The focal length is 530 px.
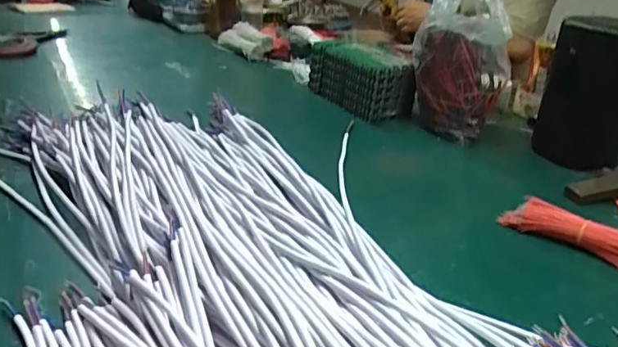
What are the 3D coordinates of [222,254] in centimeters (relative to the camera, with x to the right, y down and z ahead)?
(-7.2, 6.7, 44.7)

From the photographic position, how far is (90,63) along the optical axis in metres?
1.434

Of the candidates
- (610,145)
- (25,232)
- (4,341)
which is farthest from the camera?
(610,145)

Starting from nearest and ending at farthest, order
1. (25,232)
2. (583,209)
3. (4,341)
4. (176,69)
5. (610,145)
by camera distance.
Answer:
(4,341) → (25,232) → (583,209) → (610,145) → (176,69)

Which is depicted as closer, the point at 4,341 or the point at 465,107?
the point at 4,341

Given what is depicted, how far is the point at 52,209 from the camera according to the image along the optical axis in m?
0.588

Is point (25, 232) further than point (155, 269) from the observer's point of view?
Yes

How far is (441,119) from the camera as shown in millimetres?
854

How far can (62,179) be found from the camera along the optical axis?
639 millimetres

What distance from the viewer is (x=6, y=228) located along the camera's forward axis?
22.14 inches

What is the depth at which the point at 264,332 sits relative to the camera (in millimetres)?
372

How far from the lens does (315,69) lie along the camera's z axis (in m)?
1.073

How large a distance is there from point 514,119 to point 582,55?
0.231 meters

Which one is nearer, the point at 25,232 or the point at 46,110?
the point at 25,232

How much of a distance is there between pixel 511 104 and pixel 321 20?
86.9 cm

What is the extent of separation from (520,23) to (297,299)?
99.7cm

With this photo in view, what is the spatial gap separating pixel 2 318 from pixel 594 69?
0.755 m

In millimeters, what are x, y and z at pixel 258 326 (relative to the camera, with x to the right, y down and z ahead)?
(-35, 108, 377)

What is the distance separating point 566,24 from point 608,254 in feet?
1.065

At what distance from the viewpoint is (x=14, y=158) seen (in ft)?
2.329

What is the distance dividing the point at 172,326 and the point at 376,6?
1332 mm

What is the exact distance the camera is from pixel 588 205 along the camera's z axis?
0.683 metres

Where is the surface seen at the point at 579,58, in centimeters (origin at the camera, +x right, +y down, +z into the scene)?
(37.5, -16.0, 72.3)
